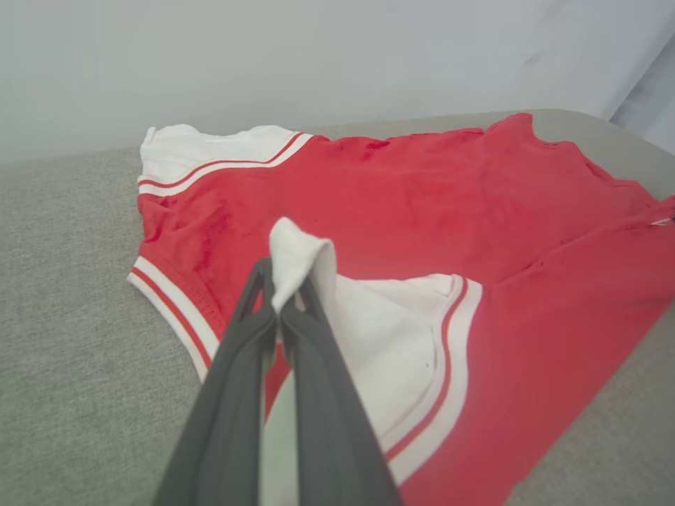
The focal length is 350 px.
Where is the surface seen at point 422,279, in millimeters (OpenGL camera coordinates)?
(51, -16, -218)

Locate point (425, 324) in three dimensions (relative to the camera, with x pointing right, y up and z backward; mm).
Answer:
(46, -37, -189)

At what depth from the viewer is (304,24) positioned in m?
0.46

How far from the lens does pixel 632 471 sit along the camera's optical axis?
0.17 metres

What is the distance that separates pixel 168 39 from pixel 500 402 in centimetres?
48.7

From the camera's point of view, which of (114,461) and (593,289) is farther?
(593,289)

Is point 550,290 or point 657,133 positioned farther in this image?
point 657,133

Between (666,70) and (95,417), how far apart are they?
4.564 feet

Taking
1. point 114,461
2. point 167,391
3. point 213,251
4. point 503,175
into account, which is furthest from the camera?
point 503,175

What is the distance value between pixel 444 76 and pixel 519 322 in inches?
22.38

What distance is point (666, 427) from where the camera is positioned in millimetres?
192

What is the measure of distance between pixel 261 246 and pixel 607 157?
0.46 meters

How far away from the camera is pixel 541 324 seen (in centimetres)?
21.5

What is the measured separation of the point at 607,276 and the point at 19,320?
359 millimetres

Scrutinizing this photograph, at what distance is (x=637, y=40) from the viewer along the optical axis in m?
0.85

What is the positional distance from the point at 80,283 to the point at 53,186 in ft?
0.38

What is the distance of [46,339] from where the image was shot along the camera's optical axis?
145mm

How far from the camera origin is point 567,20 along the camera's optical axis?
0.69 meters

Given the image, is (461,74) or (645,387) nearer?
(645,387)

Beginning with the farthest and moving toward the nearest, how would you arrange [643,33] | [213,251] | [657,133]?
[657,133], [643,33], [213,251]

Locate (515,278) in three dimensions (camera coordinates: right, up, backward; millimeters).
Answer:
(115, -17, -239)

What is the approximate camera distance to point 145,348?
15.4 cm

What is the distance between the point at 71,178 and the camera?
0.790 ft
